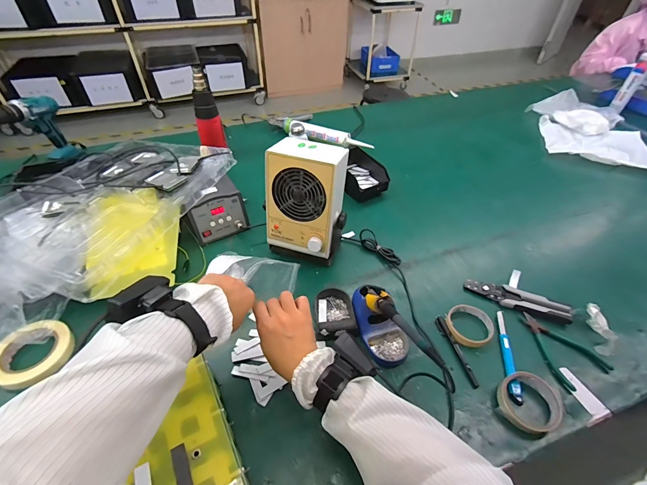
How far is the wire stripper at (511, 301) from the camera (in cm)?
67.9
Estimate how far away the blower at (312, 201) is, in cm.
69.8
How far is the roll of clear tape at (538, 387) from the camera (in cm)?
52.5
